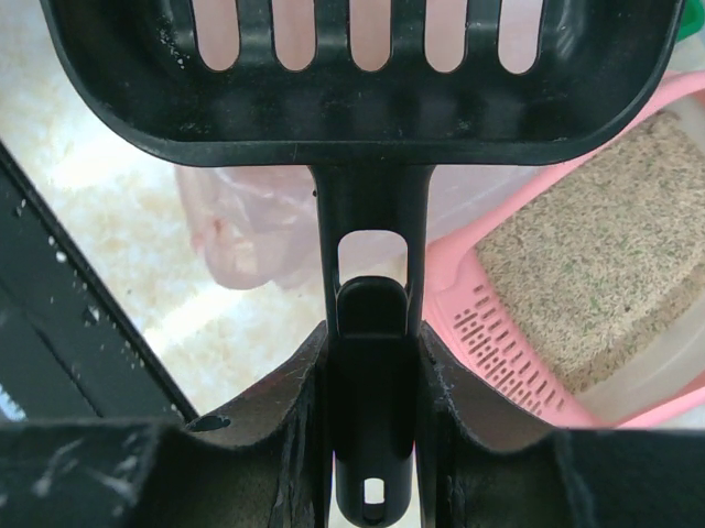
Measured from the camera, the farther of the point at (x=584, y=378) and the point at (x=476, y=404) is the point at (x=584, y=378).
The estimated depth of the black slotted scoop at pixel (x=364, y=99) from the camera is 9.5 centimetres.
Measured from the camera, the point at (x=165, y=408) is 48.4 centimetres away.
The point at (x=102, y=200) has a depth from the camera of 48.8 centimetres.
